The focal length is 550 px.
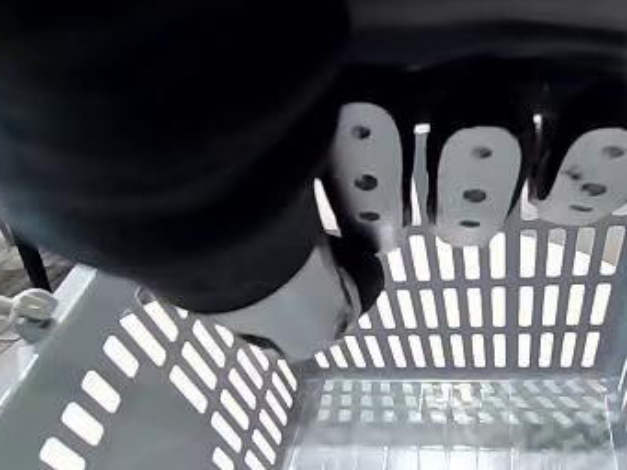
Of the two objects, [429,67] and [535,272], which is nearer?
[429,67]

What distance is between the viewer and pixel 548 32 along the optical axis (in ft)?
0.220

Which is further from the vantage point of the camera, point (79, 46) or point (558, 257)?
point (558, 257)

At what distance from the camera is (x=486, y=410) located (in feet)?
1.115

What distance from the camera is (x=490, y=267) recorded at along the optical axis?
0.310 meters

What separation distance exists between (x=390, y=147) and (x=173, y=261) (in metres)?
0.034

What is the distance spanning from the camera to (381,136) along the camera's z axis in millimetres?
79

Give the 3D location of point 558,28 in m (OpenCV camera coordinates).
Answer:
(0.030, -0.026, 0.067)

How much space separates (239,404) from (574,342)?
0.202 meters

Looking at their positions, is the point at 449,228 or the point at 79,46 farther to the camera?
the point at 449,228

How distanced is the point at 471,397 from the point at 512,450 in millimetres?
43

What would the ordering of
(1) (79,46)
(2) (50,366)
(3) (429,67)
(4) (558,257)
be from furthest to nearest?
(4) (558,257), (2) (50,366), (3) (429,67), (1) (79,46)

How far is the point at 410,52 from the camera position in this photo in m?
0.071

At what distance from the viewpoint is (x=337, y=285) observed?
9.2 cm

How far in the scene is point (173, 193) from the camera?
6.3 centimetres

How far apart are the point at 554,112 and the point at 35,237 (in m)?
0.070

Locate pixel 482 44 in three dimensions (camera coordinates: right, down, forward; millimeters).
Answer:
(22, -24, 70)

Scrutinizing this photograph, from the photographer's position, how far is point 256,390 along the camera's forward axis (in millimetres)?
327

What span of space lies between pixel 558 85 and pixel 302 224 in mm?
40

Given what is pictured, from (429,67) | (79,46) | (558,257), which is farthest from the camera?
(558,257)

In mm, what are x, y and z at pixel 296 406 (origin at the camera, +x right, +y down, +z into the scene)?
(-10, 114, 366)

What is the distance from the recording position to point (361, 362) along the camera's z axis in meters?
0.376

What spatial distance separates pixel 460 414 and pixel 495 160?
0.987 feet
